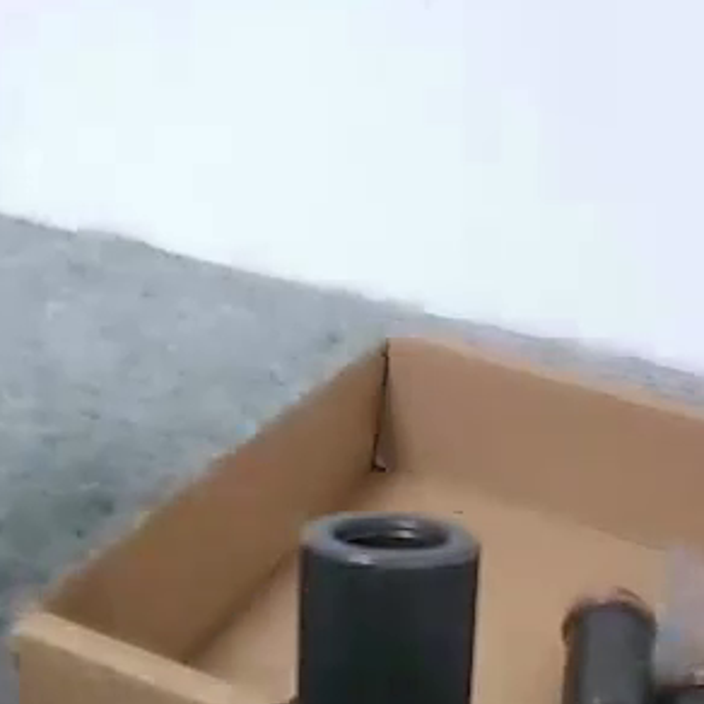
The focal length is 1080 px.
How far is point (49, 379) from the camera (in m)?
0.346
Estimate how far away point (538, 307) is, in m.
0.435
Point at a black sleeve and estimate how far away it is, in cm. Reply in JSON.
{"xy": [382, 659], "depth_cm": 10.7}
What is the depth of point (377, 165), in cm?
43.0
